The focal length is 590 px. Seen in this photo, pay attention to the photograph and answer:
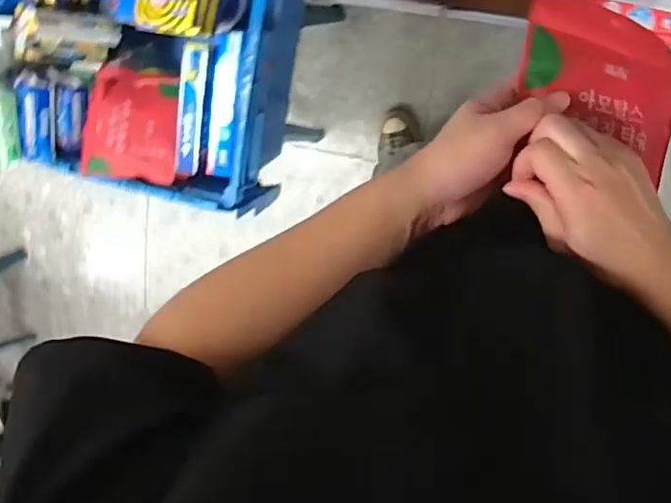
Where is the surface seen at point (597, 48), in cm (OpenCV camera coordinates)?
(20.3, -15.3, 40.5)

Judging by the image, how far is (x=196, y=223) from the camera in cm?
174.6

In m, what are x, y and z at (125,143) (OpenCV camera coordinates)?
(-0.322, -0.154, 0.846)

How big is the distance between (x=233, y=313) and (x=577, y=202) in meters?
0.240

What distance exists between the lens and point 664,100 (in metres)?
0.424

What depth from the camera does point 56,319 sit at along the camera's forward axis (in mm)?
2161

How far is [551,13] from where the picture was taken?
1.337 ft

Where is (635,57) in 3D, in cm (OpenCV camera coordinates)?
(24.1, -15.0, 41.0)

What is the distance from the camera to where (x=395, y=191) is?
0.408 meters

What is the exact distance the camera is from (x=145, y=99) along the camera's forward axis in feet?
2.801

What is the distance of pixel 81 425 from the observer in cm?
32.6

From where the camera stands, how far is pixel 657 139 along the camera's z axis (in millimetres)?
427

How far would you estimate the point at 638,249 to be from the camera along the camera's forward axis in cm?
34.5
